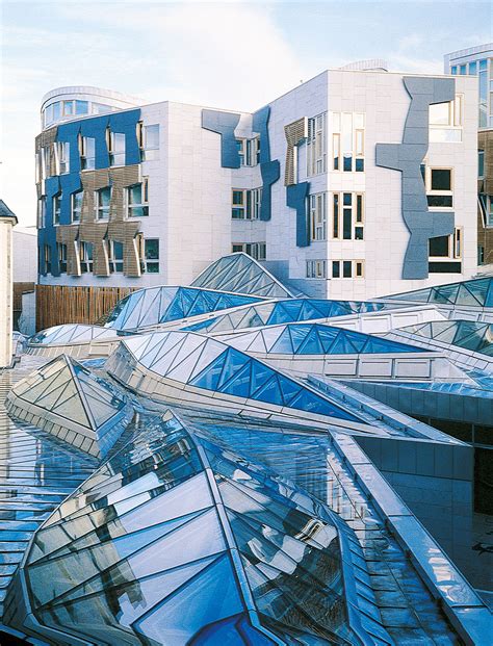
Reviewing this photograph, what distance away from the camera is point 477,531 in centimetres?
1512

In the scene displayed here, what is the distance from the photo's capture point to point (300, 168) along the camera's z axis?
36.3 metres

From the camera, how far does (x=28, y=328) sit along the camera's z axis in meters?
54.5

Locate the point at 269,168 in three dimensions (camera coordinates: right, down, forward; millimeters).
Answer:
(1226, -8121, 40219)

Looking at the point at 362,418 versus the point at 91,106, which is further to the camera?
the point at 91,106

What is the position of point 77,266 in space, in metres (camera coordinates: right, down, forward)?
(-10.01, -3.33, 45.44)

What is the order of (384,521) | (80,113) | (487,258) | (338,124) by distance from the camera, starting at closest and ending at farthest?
(384,521)
(338,124)
(487,258)
(80,113)

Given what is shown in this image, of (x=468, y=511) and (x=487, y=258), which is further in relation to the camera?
(x=487, y=258)

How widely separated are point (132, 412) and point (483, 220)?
98.8 ft

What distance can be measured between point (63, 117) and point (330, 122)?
3071 centimetres

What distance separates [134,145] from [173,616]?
38451 millimetres

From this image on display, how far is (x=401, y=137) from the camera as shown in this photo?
111 ft

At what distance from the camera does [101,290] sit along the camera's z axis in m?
43.6

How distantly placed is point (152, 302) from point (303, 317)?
32.1ft

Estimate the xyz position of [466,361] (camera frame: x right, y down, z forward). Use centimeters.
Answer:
(571, 100, 1991)

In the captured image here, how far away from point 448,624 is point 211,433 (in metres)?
7.13

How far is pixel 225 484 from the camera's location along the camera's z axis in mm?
7219

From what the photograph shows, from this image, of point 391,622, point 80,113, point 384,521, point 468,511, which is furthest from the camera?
point 80,113

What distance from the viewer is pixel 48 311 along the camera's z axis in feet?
158

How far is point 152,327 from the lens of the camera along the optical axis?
31.6m

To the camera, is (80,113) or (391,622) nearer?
(391,622)

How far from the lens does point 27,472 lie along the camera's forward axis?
10172 millimetres

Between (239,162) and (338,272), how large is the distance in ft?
38.9
